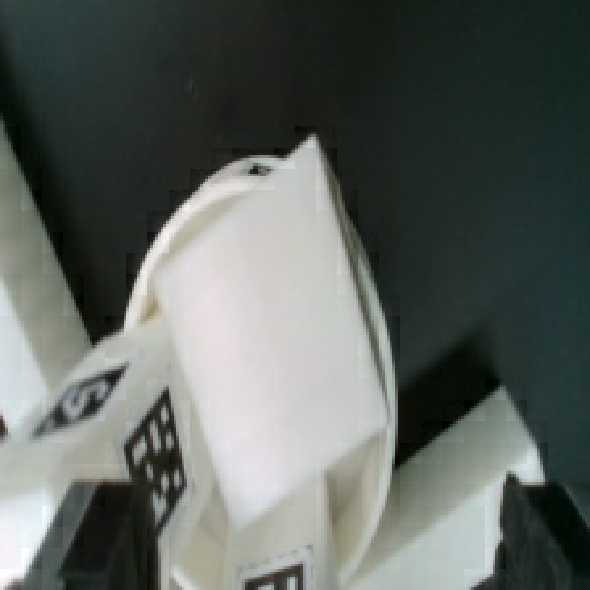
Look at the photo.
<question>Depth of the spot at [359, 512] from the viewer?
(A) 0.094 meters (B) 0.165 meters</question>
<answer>B</answer>
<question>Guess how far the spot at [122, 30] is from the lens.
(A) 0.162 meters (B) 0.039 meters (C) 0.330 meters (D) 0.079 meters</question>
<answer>A</answer>
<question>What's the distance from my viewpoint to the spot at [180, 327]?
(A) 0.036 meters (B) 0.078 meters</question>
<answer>B</answer>
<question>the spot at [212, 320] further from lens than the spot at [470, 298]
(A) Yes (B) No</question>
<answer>B</answer>
